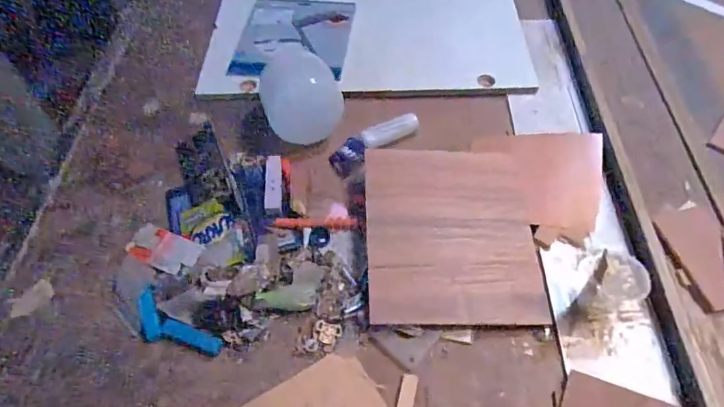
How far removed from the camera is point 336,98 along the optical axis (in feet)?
2.66

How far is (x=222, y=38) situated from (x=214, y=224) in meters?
0.46

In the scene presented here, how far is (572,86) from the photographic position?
922 millimetres

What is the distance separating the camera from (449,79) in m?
0.95

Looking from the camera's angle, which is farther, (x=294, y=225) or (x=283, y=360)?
(x=294, y=225)

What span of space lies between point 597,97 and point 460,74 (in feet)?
0.84

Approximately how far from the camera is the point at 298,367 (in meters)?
0.64

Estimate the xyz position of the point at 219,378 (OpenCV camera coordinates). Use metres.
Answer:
(-0.189, 0.233, 0.637)

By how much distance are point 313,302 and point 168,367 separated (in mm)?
209

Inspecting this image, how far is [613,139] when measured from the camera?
810 mm

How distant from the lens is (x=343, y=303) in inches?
26.96

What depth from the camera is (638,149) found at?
797 mm

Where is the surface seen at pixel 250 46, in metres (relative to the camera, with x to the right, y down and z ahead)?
(-0.230, -0.323, 0.989)

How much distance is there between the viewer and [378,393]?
624mm

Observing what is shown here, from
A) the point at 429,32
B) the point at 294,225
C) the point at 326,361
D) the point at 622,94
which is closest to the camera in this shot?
the point at 326,361

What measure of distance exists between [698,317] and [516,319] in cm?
24.6

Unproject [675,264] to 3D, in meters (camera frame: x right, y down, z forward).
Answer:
(0.449, 0.088, 0.687)

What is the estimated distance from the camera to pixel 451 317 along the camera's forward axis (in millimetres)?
660

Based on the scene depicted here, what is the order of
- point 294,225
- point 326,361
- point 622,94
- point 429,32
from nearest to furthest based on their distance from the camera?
point 326,361, point 294,225, point 622,94, point 429,32

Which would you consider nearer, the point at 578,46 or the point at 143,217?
the point at 143,217

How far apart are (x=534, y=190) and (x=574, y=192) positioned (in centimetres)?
6.5

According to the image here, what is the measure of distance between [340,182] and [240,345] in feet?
0.99

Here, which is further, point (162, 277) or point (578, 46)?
point (578, 46)
